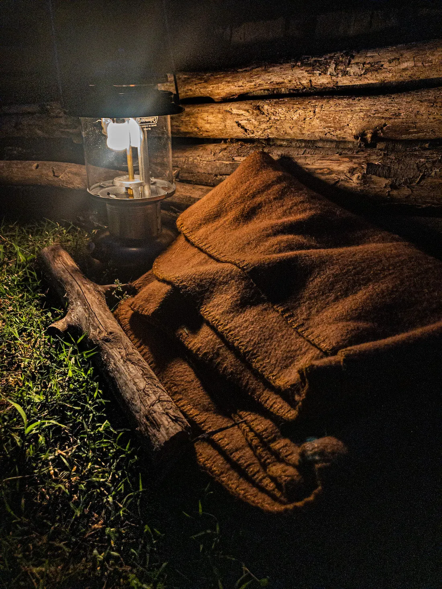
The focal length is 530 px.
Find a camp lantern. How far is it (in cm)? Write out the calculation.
Position in the image: (130, 166)
Endpoints: (130, 85), (130, 263)
Size in the image = 263 - 85 = 178 px
Actual size ≈ 31.2 cm
Depth = focal length × actual size / size in the image = 530 × 31.2 / 178 = 92.9 cm
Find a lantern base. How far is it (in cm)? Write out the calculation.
Position in the image: (129, 251)
Endpoints: (90, 254), (171, 242)
Size in the image = √((171 - 90)² + (254 - 242)²) = 82 px
Actual size ≈ 14.4 cm
Depth = focal length × actual size / size in the image = 530 × 14.4 / 82 = 93.1 cm
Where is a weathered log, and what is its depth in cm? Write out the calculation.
Position in the image: (117, 358)
Endpoints: (48, 248), (179, 455)
Size in the image = √((179 - 48)² + (455 - 248)²) = 245 px
Actual size ≈ 33.0 cm
Depth = focal length × actual size / size in the image = 530 × 33.0 / 245 = 71.4 cm
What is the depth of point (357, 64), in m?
0.779
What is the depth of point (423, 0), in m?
0.722
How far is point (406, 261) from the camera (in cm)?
68.3
